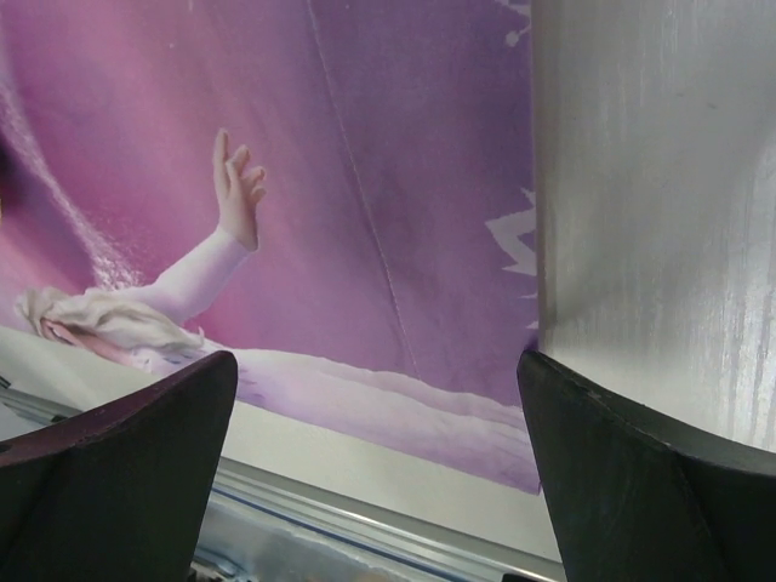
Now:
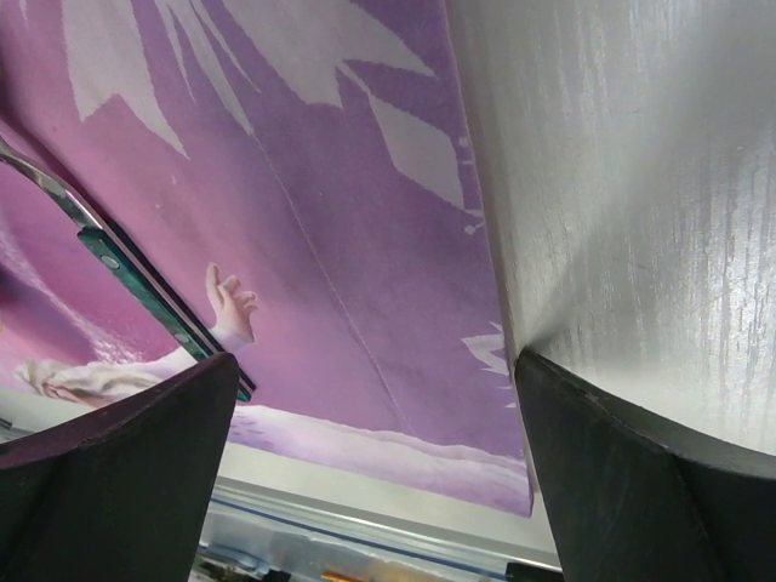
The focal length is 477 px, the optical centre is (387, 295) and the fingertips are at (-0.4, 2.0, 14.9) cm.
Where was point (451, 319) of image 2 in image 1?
[478, 191]
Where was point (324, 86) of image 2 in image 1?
out of view
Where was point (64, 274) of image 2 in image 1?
[67, 152]
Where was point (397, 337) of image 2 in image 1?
[413, 225]
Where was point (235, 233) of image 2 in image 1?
[250, 81]
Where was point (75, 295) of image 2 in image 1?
[77, 181]
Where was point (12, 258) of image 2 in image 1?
[17, 130]
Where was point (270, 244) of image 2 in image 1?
[287, 93]
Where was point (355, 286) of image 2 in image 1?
[375, 143]
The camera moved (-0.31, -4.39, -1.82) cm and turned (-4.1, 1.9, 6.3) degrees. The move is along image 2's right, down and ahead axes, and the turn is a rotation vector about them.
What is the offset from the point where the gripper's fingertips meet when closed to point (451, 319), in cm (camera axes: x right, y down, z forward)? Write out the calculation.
Same point in image 1: (478, 191)
Lens distortion: small
Without the rotation = (478, 191) rotated by (4.1, -1.9, -6.3) degrees = (449, 147)
Shift in y = 147 - 319 = -172 px
Pixels from centre = 147 - 295 = -148 px
Depth = (focal length * move down - pixels from centre * move ahead) / shift = (477 * (-4.39) - (-148) * (-1.82)) / (-172) = (-2094.03 - 269.36) / (-172) = -2363.39 / (-172) = 13.7 cm
Right of the camera = (x - centre x) * depth / focal length = (451 - 387) * 13.7 / 477 = 1.8 cm
Down from the camera = (y - centre y) * depth / focal length = (319 - 295) * 13.7 / 477 = 0.7 cm
From the fingertips = (right, down, depth) - fingertips = (1.8, 0.7, 13.7) - (-0.4, 2.0, 14.9) = (2.2, -1.3, -1.2) cm
If I closed now, would that point be between the fingertips? maybe
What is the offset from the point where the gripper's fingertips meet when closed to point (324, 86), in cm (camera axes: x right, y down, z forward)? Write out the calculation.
Same point in image 1: out of view, so can't triangulate
Depth ~ 9.3 cm
Right of the camera = (x - centre x) * depth / focal length = (324 - 387) * 9.3 / 477 = -1.2 cm
Down from the camera = (y - centre y) * depth / focal length = (86 - 295) * 9.3 / 477 = -4.1 cm
From the fingertips = (right, down, depth) - fingertips = (-1.2, -4.1, 9.3) - (-0.4, 2.0, 14.9) = (-0.8, -6.1, -5.6) cm
If I closed now, would that point be between the fingertips? no
